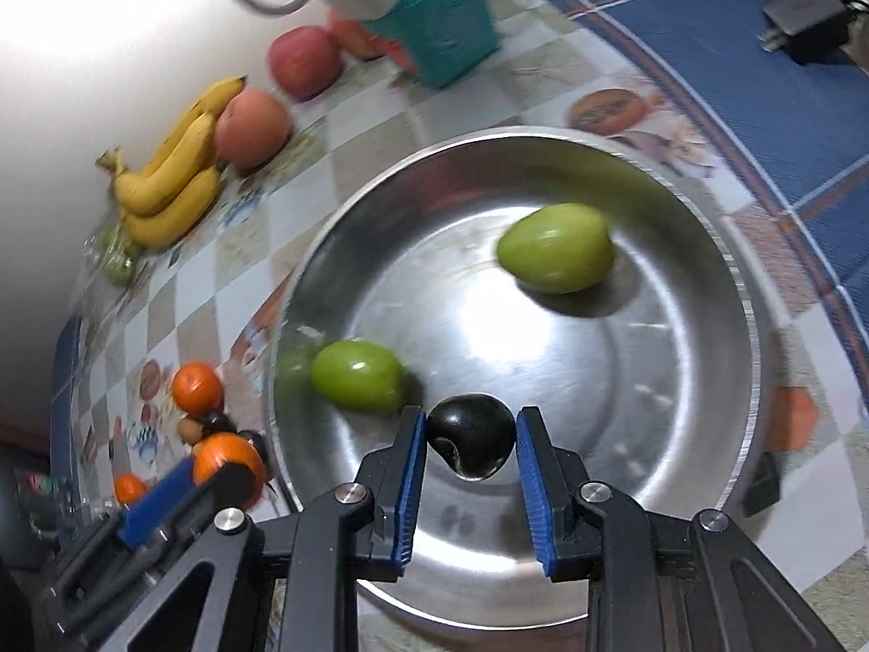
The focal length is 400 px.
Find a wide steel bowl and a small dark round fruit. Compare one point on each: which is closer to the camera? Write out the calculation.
Wide steel bowl: pixel (639, 369), depth ≈ 16.4 cm
Small dark round fruit: pixel (470, 431), depth ≈ 11.7 cm
Comparison: 11.7 < 16.4
Closer to the camera: small dark round fruit
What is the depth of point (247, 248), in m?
0.282
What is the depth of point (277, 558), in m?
0.064
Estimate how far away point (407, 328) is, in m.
0.210
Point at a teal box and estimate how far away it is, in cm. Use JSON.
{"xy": [437, 32], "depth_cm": 21.8}
